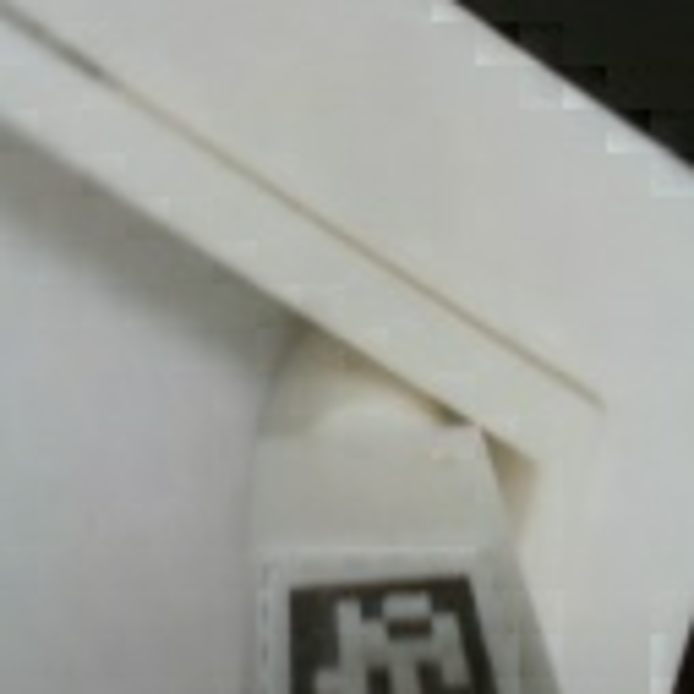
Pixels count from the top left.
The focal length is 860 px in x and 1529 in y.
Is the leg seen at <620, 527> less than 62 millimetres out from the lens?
no
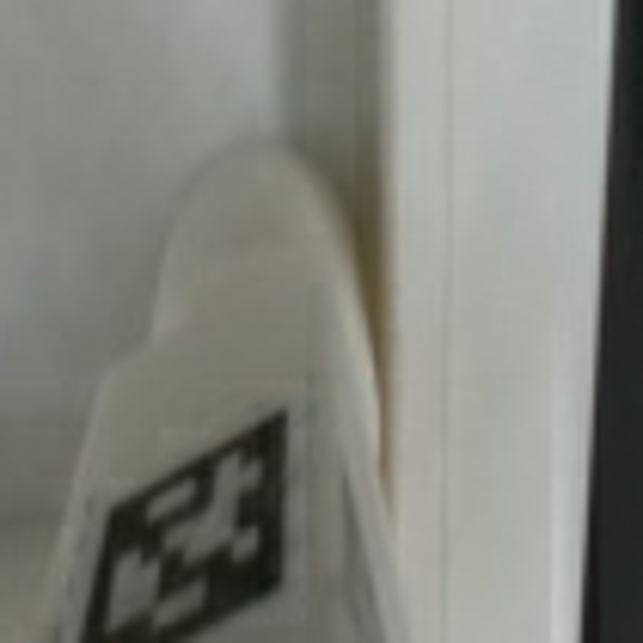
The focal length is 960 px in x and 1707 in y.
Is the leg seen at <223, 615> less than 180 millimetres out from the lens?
yes
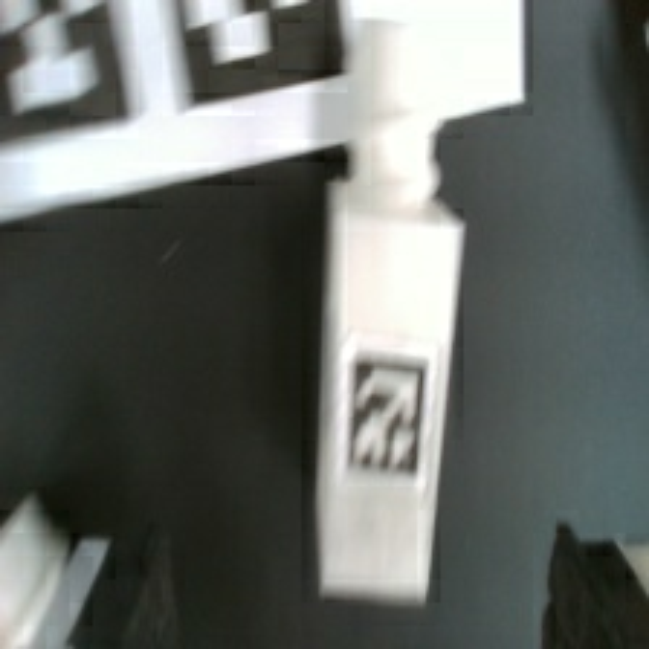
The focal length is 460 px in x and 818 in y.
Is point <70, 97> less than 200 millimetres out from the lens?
yes
